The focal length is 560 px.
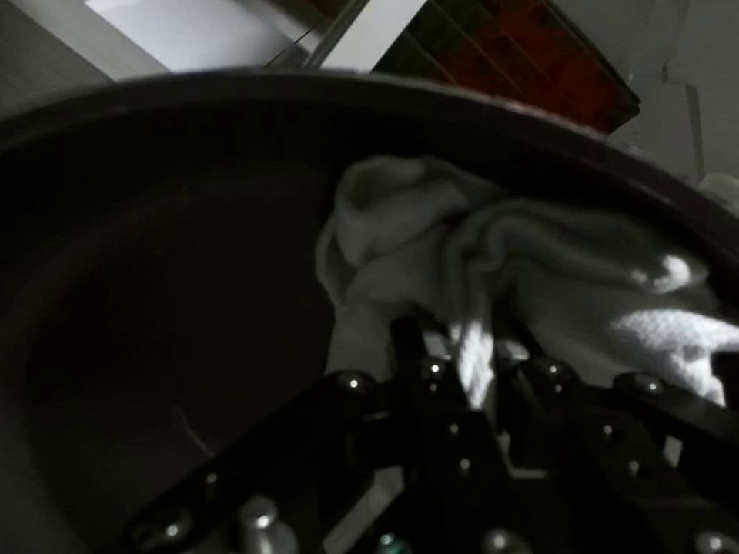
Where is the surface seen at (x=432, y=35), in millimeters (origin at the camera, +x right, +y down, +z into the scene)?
(33, -130, 305)

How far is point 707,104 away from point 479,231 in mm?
214

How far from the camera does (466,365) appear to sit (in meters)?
0.156

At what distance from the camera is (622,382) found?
4.90 inches

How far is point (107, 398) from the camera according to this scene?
0.723 feet

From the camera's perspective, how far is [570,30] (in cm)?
30.5

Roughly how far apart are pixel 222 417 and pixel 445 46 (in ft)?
0.733

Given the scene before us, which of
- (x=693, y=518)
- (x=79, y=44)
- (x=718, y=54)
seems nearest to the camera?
(x=693, y=518)

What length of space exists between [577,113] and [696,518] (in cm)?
28.3

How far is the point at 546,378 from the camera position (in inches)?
4.98

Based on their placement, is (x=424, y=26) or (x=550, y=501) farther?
(x=424, y=26)

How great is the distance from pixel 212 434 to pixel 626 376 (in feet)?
0.549

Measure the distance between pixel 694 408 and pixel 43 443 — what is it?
0.757 ft

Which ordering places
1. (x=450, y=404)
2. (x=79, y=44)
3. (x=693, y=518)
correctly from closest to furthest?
(x=693, y=518), (x=450, y=404), (x=79, y=44)

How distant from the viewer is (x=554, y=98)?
0.320 m

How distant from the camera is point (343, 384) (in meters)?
0.121

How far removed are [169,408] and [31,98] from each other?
0.127 metres

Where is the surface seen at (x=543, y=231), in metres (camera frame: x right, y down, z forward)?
(0.049, -0.013, 0.161)

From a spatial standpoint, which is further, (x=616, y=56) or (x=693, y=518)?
(x=616, y=56)

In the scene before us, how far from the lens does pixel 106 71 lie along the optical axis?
0.154 meters

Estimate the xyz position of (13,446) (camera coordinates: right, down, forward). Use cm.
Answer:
(-14.4, 6.9, 22.2)

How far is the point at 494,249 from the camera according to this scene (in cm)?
16.5
